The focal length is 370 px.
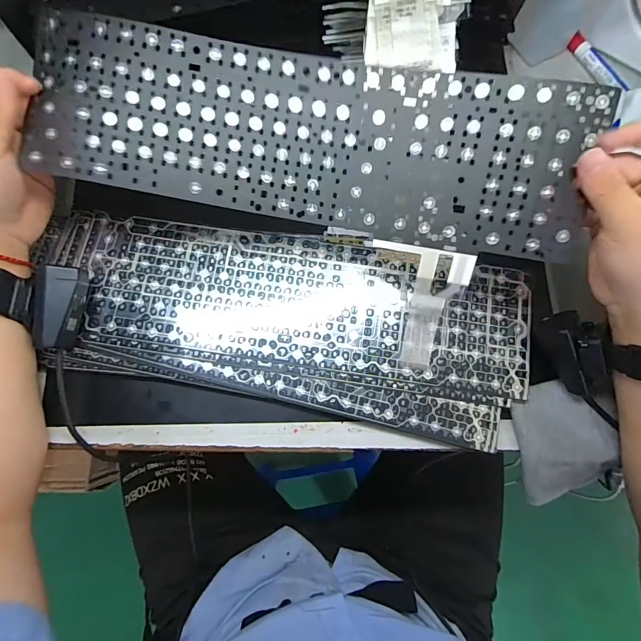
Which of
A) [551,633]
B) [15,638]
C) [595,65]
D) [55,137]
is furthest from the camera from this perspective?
[551,633]

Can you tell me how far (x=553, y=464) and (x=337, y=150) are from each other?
13.08 inches

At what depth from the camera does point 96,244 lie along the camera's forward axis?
352 millimetres

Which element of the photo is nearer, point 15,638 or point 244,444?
point 15,638

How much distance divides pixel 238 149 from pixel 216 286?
12.1 centimetres

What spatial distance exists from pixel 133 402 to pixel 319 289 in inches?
7.99

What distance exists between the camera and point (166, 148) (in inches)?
11.37

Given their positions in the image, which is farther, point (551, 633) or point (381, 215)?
point (551, 633)

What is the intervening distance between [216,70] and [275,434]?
303 mm

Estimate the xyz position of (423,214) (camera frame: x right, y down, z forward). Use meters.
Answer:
(0.081, -0.083, 0.288)

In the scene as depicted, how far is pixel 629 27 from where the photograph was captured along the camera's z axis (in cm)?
40.9

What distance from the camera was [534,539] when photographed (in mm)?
1189

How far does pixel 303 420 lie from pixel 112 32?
13.51 inches

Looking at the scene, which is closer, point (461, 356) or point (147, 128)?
point (147, 128)

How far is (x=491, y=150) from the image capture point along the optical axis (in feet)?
0.887

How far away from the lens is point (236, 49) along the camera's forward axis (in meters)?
0.284

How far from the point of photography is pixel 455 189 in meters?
0.280

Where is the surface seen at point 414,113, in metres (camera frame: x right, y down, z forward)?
(0.071, -0.157, 0.279)

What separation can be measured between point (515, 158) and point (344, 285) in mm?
166

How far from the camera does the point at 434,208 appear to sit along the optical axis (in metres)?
0.285

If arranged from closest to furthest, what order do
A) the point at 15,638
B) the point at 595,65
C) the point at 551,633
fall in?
1. the point at 15,638
2. the point at 595,65
3. the point at 551,633

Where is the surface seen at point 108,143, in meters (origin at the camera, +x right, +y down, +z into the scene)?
(-0.164, -0.137, 0.284)

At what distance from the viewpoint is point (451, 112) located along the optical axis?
0.273 meters
